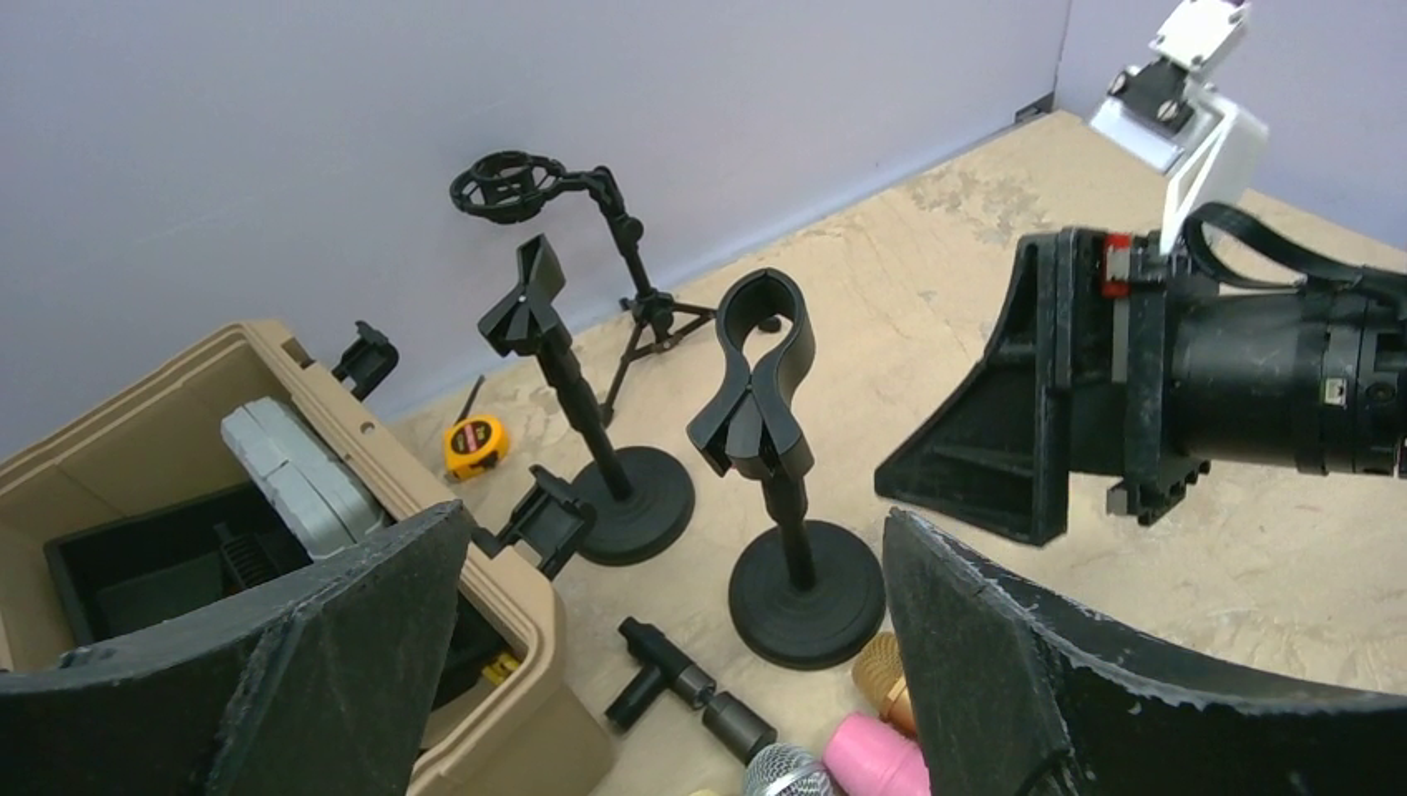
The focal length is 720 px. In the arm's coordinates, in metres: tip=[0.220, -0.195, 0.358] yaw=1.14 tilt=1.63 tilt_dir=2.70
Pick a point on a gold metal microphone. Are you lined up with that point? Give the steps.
Gold metal microphone: at (876, 672)
Spot straight below the gripper: below the picture
Gap right in the picture: about 0.041 m
Gap up in the picture: about 0.096 m
Picture right, in the arm's axes = (cos(yaw), sin(yaw)) = (cos(1.14), sin(1.14)) = (0.418, 0.909)
Picture up, in the arm's axes = (-sin(yaw), cos(yaw)) = (-0.909, 0.418)
Move = gap right * picture right + gap up * picture up = 0.041 * (0.418, 0.909) + 0.096 * (-0.909, 0.418) = (-0.070, 0.077) m
Target = tip + move = (0.220, -0.195) + (-0.070, 0.077) = (0.150, -0.118) m
Distance to move = sqrt((-0.070)^2 + 0.077^2) = 0.104 m
Lined up (within 0.02 m)? 0.104 >= 0.02, so no
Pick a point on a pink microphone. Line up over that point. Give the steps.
Pink microphone: at (856, 763)
Spot straight below the gripper: below the picture
Gap right in the picture: about 0.022 m
Gap up in the picture: about 0.048 m
Picture right, in the arm's axes = (cos(yaw), sin(yaw)) = (cos(1.14), sin(1.14)) = (0.418, 0.909)
Picture up, in the arm's axes = (-sin(yaw), cos(yaw)) = (-0.909, 0.418)
Move = gap right * picture right + gap up * picture up = 0.022 * (0.418, 0.909) + 0.048 * (-0.909, 0.418) = (-0.034, 0.040) m
Target = tip + move = (0.220, -0.195) + (-0.034, 0.040) = (0.186, -0.155) m
Distance to move = sqrt((-0.034)^2 + 0.040^2) = 0.052 m
Lined up already (within 0.02 m)? 0.052 >= 0.02, so no
